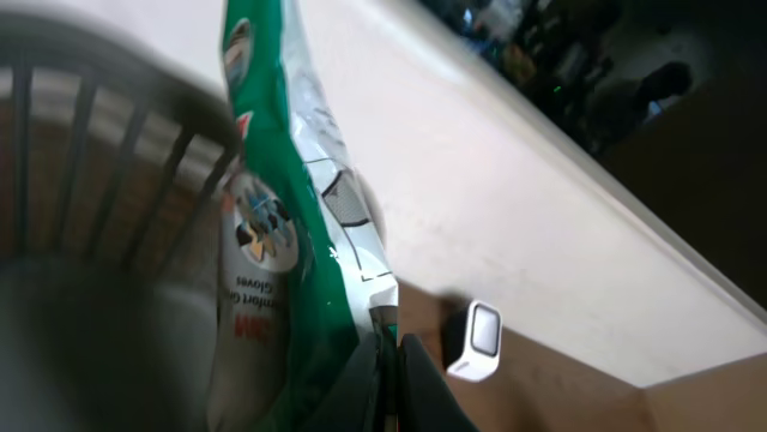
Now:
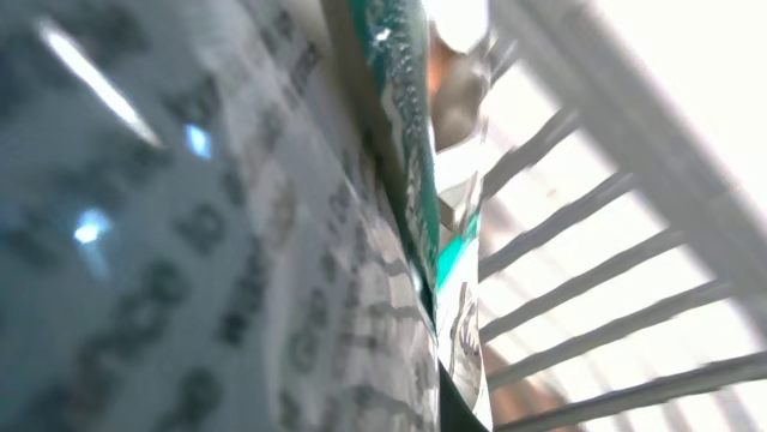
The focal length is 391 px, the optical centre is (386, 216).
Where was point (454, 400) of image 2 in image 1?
on the gripper
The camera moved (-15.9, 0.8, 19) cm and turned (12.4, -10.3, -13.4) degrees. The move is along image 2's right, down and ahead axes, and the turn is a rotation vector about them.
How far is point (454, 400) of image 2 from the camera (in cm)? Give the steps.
In image 1: it moves with the camera, so can't triangulate
Depth by eye ≈ 6.3 cm
